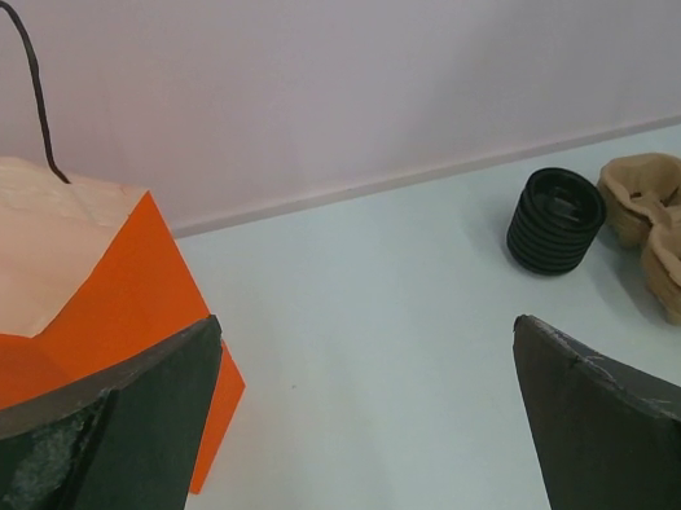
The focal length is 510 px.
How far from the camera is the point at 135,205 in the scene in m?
0.305

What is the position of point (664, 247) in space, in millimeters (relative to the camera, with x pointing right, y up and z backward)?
(346, 8, -517)

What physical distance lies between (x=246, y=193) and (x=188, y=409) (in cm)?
55.2

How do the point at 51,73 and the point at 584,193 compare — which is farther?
the point at 584,193

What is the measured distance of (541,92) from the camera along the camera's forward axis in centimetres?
65.2

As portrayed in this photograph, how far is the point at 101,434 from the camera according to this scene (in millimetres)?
86

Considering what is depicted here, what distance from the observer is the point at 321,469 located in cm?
45.3

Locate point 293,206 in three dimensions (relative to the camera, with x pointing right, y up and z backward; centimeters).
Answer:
(-6.1, 6.4, -67.6)

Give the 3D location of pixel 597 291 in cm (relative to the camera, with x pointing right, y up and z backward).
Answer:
(28.9, -4.1, -54.8)

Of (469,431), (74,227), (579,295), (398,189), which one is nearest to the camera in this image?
(74,227)

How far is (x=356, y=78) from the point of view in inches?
22.65

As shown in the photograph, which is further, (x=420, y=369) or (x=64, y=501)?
(x=420, y=369)

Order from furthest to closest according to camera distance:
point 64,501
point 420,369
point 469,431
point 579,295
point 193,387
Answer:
point 579,295 > point 420,369 > point 469,431 > point 193,387 > point 64,501

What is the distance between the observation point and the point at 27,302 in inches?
19.36

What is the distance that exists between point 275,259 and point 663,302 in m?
0.426

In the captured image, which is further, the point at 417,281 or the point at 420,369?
the point at 417,281

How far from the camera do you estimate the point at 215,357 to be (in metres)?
0.148

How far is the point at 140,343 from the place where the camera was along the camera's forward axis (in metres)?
0.328

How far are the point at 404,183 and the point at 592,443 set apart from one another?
0.610 meters

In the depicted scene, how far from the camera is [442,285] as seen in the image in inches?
22.51

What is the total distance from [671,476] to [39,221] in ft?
1.401

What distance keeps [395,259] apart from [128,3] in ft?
1.209

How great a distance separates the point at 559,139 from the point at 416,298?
0.357m
